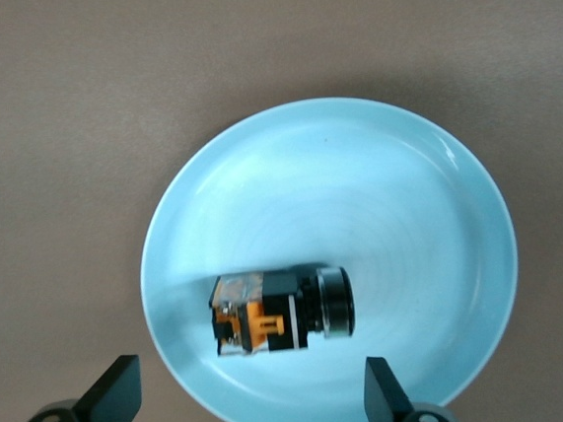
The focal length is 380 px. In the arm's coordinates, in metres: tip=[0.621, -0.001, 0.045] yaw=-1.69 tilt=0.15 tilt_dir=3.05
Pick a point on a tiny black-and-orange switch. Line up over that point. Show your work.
Tiny black-and-orange switch: at (281, 312)
Spot straight below the gripper: (253, 359)
Error right in the picture ≈ 0.013 m
Error up in the picture ≈ 0.024 m
Picture right, in the arm's axes = (cos(yaw), sin(yaw)) = (cos(-1.69), sin(-1.69)) = (-0.119, -0.993)
Picture up, in the arm's axes = (-sin(yaw), cos(yaw)) = (0.993, -0.119)
Move = error right · picture right + error up · picture up = 0.013 · (-0.119, -0.993) + 0.024 · (0.993, -0.119) = (0.022, -0.016) m
Goal = tip + move = (0.621, -0.001) + (0.022, -0.016) = (0.643, -0.017) m
Distance to move = √(0.022² + (-0.016)²) = 0.027 m
Lined up before the move (within 0.02 m)? 0.027 ≥ 0.02, so no
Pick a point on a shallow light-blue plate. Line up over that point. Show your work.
Shallow light-blue plate: at (431, 198)
Spot straight below the gripper: (253, 359)
Error right in the picture ≈ 0.089 m
Error up in the picture ≈ 0.069 m
Picture right, in the arm's axes = (cos(yaw), sin(yaw)) = (cos(-1.69), sin(-1.69)) = (-0.119, -0.993)
Picture up, in the arm's axes = (-sin(yaw), cos(yaw)) = (0.993, -0.119)
Move = error right · picture right + error up · picture up = 0.089 · (-0.119, -0.993) + 0.069 · (0.993, -0.119) = (0.058, -0.097) m
Goal = tip + move = (0.621, -0.001) + (0.058, -0.097) = (0.679, -0.098) m
Distance to move = √(0.058² + (-0.097)²) = 0.113 m
Lined up before the move (within 0.02 m)? 0.113 ≥ 0.02, so no
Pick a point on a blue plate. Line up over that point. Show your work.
Blue plate: at (431, 169)
Spot straight below the gripper: (253, 359)
Error right in the picture ≈ 0.088 m
Error up in the picture ≈ 0.084 m
Picture right, in the arm's axes = (cos(yaw), sin(yaw)) = (cos(-1.69), sin(-1.69)) = (-0.119, -0.993)
Picture up, in the arm's axes = (-sin(yaw), cos(yaw)) = (0.993, -0.119)
Move = error right · picture right + error up · picture up = 0.088 · (-0.119, -0.993) + 0.084 · (0.993, -0.119) = (0.073, -0.097) m
Goal = tip + move = (0.621, -0.001) + (0.073, -0.097) = (0.694, -0.098) m
Distance to move = √(0.073² + (-0.097)²) = 0.121 m
Lined up before the move (within 0.02 m)? 0.121 ≥ 0.02, so no
